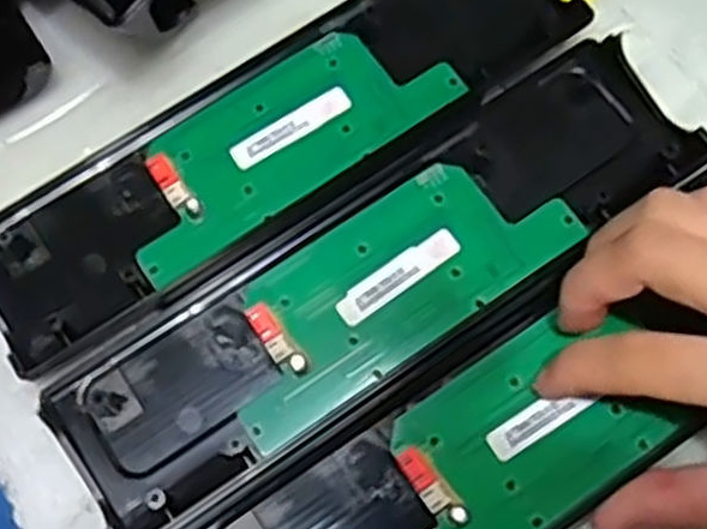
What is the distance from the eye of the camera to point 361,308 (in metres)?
0.333

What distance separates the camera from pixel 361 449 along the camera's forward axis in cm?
32.0

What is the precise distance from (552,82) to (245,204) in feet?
0.418

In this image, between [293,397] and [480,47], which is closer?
[293,397]

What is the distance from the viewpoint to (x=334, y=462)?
1.047ft

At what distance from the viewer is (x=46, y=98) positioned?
372 mm

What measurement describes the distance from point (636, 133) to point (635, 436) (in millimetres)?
116

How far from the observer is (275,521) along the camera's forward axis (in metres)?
0.313

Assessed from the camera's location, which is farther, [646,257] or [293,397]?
[293,397]

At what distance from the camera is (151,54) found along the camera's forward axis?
376 mm

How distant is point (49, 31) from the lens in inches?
15.01

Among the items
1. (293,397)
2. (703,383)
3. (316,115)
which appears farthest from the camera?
(316,115)

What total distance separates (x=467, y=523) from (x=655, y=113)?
0.553ft

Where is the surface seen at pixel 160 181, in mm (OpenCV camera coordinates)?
(-71, -30, 342)

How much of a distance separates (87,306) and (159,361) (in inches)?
1.37

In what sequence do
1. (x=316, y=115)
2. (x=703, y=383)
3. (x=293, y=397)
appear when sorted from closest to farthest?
1. (x=703, y=383)
2. (x=293, y=397)
3. (x=316, y=115)

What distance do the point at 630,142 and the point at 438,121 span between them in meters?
0.073

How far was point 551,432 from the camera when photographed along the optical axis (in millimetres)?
315

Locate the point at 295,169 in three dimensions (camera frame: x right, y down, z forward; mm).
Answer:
(-22, -35, 350)

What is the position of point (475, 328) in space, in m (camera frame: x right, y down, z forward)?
(0.042, 0.022, 0.331)

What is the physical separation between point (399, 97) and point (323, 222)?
57mm

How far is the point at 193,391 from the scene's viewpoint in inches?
13.08
